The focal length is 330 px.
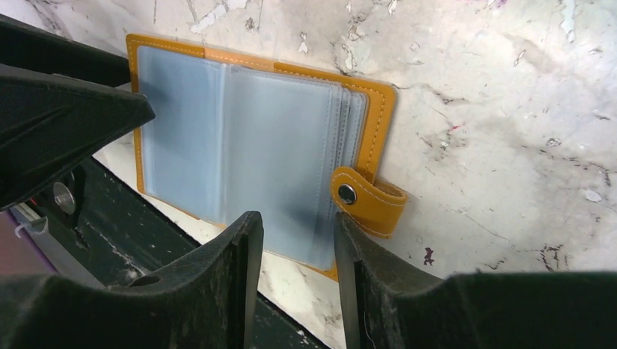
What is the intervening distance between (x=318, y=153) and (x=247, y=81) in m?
0.051

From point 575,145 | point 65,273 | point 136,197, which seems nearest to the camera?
point 575,145

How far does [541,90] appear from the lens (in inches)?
4.39

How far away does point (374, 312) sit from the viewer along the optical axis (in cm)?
6.1

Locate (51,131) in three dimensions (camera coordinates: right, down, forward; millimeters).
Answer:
(-116, -19, 145)

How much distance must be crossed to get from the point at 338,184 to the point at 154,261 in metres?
0.189

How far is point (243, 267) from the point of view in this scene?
0.109 metres

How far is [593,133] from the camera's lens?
0.356 feet

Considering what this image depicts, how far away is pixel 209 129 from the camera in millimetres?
181

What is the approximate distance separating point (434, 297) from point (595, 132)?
0.110 metres

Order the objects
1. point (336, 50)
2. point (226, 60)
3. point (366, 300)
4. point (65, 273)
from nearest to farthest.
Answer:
1. point (366, 300)
2. point (336, 50)
3. point (226, 60)
4. point (65, 273)

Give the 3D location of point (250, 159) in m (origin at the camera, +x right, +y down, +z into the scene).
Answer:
(-0.031, -0.008, 0.174)

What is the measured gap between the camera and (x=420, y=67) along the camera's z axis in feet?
0.418

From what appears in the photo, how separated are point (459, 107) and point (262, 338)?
0.640 feet

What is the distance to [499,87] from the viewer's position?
11.7cm

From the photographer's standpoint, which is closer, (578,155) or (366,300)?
(366,300)

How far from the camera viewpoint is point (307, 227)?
169 millimetres

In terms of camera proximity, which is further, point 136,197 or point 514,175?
point 136,197

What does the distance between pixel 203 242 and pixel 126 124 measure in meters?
0.096

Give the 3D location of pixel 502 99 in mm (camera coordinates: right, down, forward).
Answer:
(71, -27, 118)

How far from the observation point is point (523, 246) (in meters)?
0.129

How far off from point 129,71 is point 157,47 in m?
0.029

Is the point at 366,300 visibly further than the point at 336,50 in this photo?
No
